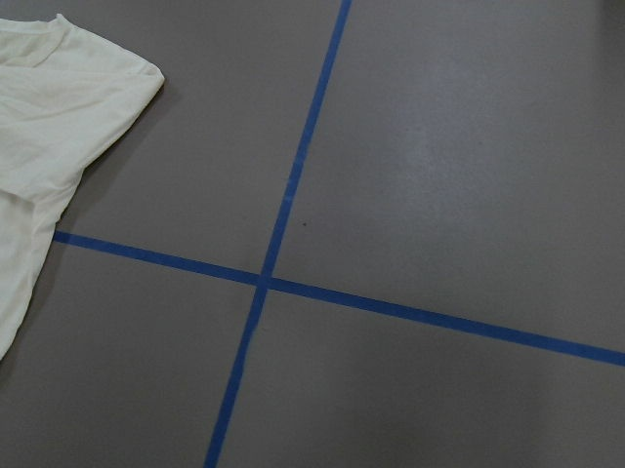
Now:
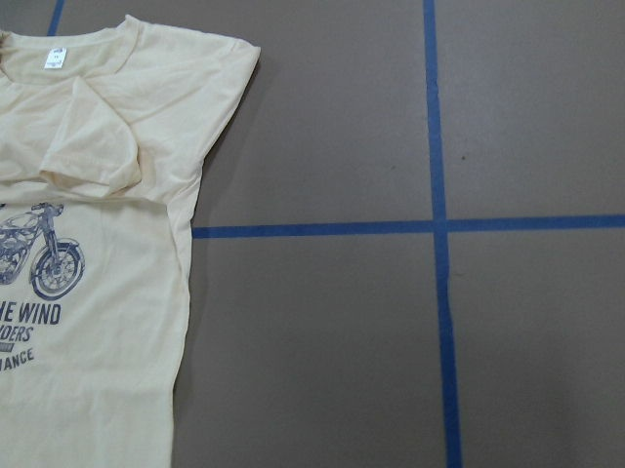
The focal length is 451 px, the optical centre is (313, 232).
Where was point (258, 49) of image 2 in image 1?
[162, 78]
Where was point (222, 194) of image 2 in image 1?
[90, 206]
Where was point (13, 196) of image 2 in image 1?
out of view
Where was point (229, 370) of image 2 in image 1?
[47, 368]
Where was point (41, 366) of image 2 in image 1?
out of view
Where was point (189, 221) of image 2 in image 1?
[54, 224]
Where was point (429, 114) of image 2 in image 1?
[289, 177]
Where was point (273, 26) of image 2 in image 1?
[185, 59]
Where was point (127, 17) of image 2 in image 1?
[58, 15]
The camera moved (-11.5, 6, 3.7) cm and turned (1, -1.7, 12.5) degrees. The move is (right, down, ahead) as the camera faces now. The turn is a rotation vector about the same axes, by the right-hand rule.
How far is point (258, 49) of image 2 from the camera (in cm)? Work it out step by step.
Match in image 1: (162, 78)
Lens distortion: small
Without the rotation = (162, 78) rotated by (-1, 1.7, -12.5) degrees = (149, 122)
Parallax in x = 149 - 258 = -109 px
Pixels from centre = 149 - 313 = -164 px
Depth = (focal length * move right - pixels from centre * move ahead) / parallax = (451 * (-11.5) - (-164) * 3.7) / (-109) = (-5186.5 - (-606.8)) / (-109) = -4579.7 / (-109) = 42.0 cm
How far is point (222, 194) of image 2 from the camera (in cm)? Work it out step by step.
Match in image 1: (90, 206)
Lens distortion: small
Without the rotation = (90, 206) rotated by (-1, 1.7, -12.5) degrees = (107, 261)
Parallax in x = 107 - 222 = -115 px
Pixels from centre = 107 - 313 = -206 px
Depth = (focal length * move right - pixels from centre * move ahead) / parallax = (451 * (-11.5) - (-206) * 3.7) / (-115) = (-5186.5 - (-762.2)) / (-115) = -4424.3 / (-115) = 38.5 cm
